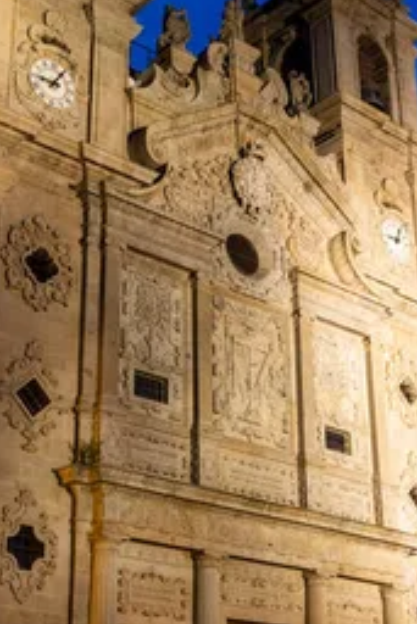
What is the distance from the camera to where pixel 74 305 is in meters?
19.0

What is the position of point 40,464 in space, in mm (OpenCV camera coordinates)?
(-2536, 2294, 17627)

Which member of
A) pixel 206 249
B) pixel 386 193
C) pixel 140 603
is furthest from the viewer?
pixel 386 193

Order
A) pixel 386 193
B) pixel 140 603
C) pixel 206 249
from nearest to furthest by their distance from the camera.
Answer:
pixel 140 603
pixel 206 249
pixel 386 193

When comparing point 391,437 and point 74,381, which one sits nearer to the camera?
point 74,381

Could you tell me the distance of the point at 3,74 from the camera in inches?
763

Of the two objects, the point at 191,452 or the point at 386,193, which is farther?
the point at 386,193

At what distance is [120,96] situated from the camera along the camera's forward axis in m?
21.2

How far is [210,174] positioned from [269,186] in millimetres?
1658

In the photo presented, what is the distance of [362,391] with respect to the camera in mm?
24129

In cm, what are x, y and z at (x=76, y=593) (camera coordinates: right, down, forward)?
(-195, 417, 1735)

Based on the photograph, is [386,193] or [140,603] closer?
[140,603]

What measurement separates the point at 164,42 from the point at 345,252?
5696 mm

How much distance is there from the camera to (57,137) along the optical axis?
63.8 ft

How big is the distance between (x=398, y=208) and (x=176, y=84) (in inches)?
271

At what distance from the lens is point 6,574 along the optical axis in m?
16.7

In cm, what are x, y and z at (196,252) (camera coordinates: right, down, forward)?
(-22, -109, 2134)

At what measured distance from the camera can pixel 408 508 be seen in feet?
78.9

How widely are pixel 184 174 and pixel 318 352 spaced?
4.50 metres

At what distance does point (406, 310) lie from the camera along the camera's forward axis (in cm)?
2596

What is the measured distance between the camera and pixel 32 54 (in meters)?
20.0

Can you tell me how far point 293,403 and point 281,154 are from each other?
536cm

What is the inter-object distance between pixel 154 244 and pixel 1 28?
4.53 metres
